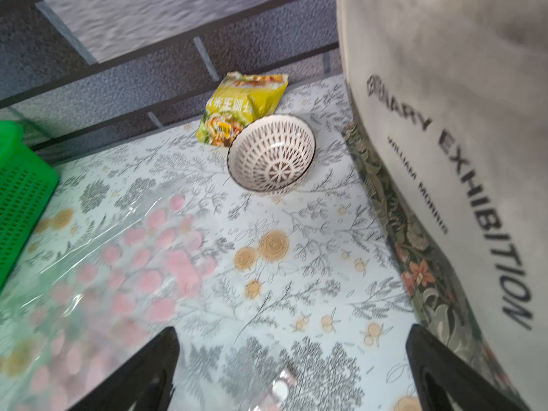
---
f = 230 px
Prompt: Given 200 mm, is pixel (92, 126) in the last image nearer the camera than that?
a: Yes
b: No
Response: b: No

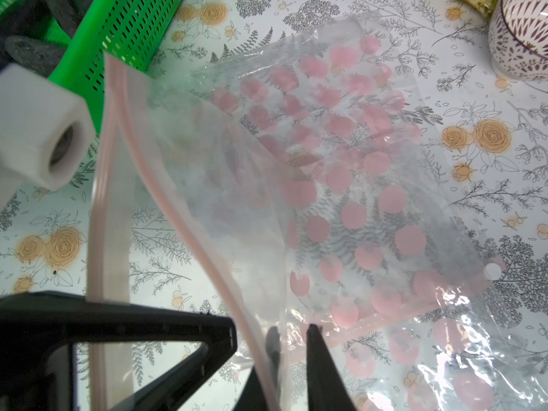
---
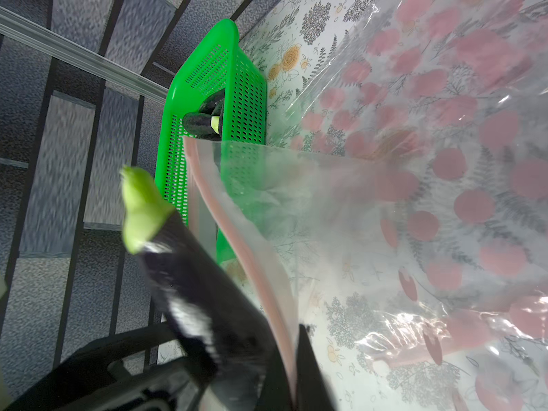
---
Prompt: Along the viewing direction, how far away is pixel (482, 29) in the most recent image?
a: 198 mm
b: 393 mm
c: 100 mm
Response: a: 198 mm

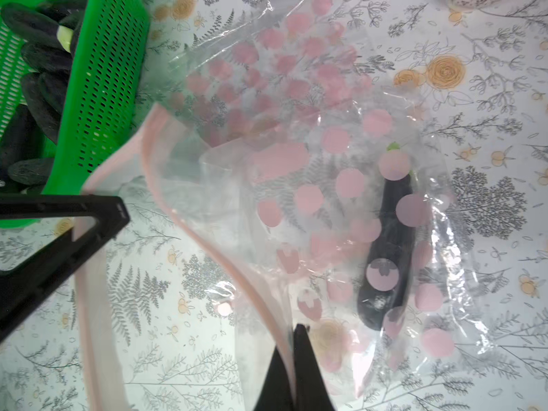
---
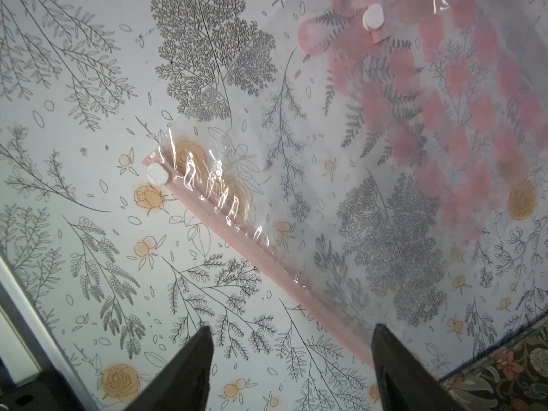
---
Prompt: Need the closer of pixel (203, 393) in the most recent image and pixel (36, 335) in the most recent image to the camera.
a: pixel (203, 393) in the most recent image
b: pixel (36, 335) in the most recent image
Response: a: pixel (203, 393) in the most recent image

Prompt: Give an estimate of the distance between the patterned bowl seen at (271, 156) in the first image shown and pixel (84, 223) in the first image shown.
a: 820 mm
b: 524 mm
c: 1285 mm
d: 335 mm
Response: d: 335 mm

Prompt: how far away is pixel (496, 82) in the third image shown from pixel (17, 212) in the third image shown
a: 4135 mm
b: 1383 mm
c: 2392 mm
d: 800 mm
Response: d: 800 mm

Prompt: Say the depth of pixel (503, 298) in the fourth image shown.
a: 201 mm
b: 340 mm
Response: a: 201 mm

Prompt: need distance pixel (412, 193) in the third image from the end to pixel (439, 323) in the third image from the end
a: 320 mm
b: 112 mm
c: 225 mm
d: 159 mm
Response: b: 112 mm

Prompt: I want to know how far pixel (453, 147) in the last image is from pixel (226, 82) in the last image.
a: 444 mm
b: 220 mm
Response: b: 220 mm

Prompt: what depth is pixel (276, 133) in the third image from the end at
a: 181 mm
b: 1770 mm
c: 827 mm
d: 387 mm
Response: d: 387 mm

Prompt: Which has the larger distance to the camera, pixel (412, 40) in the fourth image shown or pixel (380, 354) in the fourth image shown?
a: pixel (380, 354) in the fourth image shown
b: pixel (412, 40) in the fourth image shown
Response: b: pixel (412, 40) in the fourth image shown

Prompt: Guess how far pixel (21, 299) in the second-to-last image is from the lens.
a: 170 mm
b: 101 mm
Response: b: 101 mm

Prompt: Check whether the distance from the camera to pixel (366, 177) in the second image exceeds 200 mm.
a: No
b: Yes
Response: b: Yes

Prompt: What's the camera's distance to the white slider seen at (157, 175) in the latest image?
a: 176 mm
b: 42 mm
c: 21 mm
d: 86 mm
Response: a: 176 mm

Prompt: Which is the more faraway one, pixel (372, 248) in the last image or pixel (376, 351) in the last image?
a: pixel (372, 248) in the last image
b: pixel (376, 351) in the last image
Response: a: pixel (372, 248) in the last image

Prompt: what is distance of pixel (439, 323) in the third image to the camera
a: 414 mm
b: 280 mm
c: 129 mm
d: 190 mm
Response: d: 190 mm

